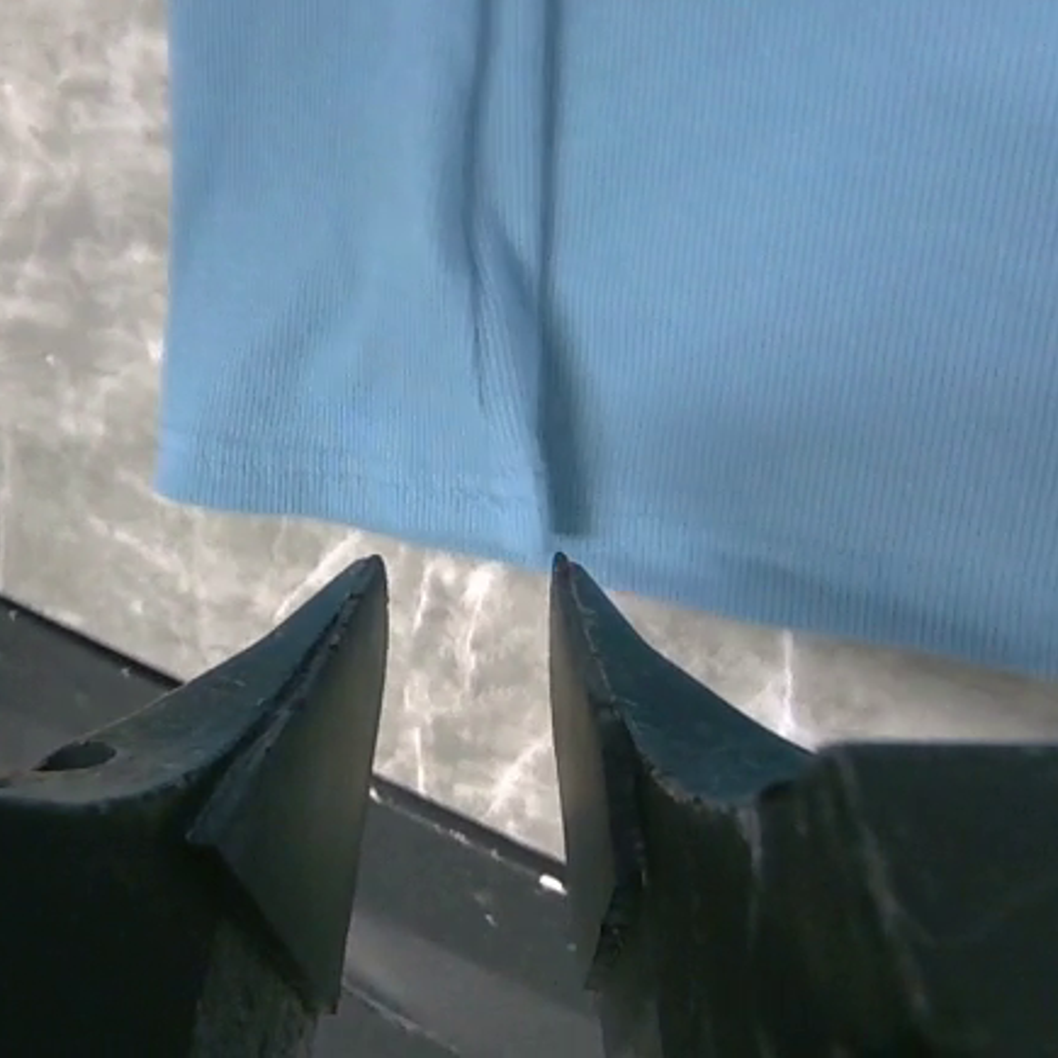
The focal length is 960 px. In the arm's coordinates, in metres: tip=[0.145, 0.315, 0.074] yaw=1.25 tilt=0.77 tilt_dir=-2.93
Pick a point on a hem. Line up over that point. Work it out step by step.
Hem: pixel (431, 499)
Spot straight below the gripper: (603, 499)
Offset right in the picture ≈ -0.042 m
Offset up in the picture ≈ -0.004 m
Picture right, in the arm's axes = (cos(yaw), sin(yaw)) = (cos(1.25), sin(1.25)) = (0.315, 0.949)
Picture up, in the arm's axes = (-sin(yaw), cos(yaw)) = (-0.949, 0.315)
Move = offset right × picture right + offset up × picture up = -0.042 × (0.315, 0.949) + (-0.004) × (-0.949, 0.315) = (-0.009, -0.041) m
Goal = tip + move = (0.145, 0.315) + (-0.009, -0.041) = (0.136, 0.274) m
Length of the move = √((-0.009)² + (-0.041)²) = 0.042 m
Lined up before the move (within 0.02 m)? 0.042 ≥ 0.02, so no
